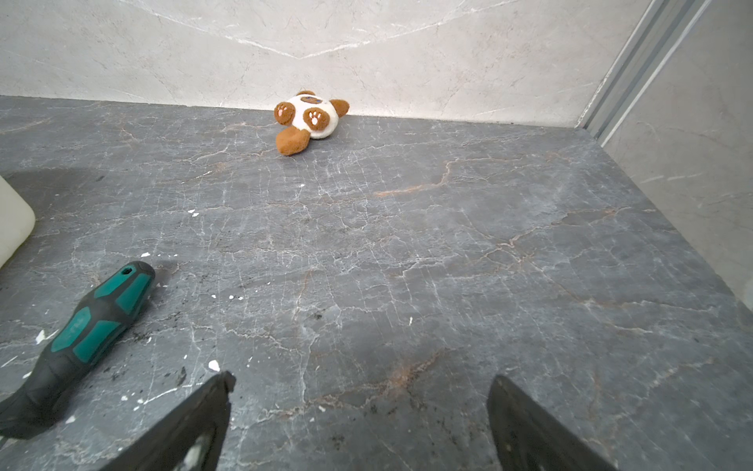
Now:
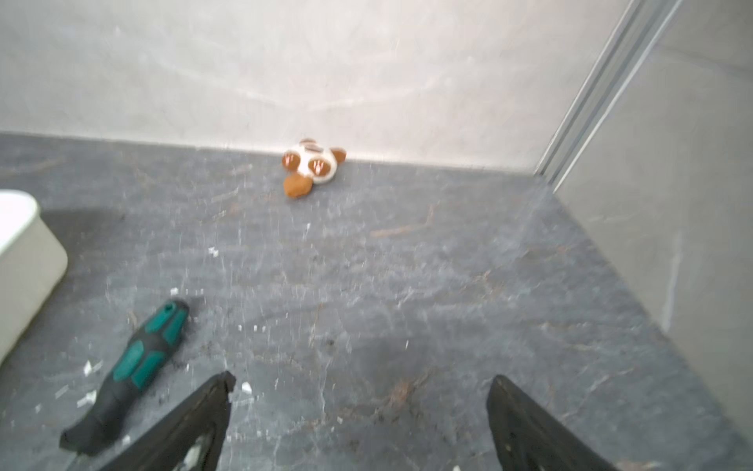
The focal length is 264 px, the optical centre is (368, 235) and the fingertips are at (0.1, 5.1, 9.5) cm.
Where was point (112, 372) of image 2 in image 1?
[52, 342]
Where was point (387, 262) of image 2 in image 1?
[392, 226]
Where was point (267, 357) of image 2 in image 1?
[242, 331]
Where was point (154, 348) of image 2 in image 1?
[105, 317]
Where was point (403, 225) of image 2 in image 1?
[413, 184]
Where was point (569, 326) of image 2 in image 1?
[622, 304]
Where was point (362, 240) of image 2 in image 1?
[363, 202]
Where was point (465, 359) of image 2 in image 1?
[484, 341]
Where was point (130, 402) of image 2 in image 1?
[78, 378]
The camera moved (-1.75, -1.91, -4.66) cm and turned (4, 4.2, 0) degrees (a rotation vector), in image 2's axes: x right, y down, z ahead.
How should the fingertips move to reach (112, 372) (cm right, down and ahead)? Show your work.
In image 1: (52, 342)
Lens distortion: small
Corrected for the turn = (52, 342) rotated by (-4, -4.2, 0) degrees = (-12, 376)
Parallax in x = -12 − 112 = -124 px
Pixels from centre = -12 − 368 = -380 px
Depth = (focal length × move right − pixels from centre × move ahead) / parallax = (264 × (-1.75) − (-380) × (-4.66)) / (-124) = (-462 − 1770.8) / (-124) = -2232.8 / (-124) = 18.0 cm
Right of the camera ≈ -17.5 cm
Down from the camera ≈ 8.8 cm
From the fingertips = (right, down, depth) − fingertips = (-17.5, 8.8, 18.0) − (0.1, 5.1, 9.5) = (-17.6, 3.7, 8.5) cm
Would closing now pinch that exact spot? no
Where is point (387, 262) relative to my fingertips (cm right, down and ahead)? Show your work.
In image 1: (392, 226)
Lens distortion: small, but non-square pixels can throw off triangulation
Depth by eye ≈ 29.8 cm
Right of the camera ≈ 2.2 cm
Down from the camera ≈ 2.8 cm
From the fingertips = (right, down, depth) − fingertips = (2.2, 2.8, 29.8) − (0.1, 5.1, 9.5) = (2.1, -2.3, 20.3) cm
Would closing now pinch that exact spot? no
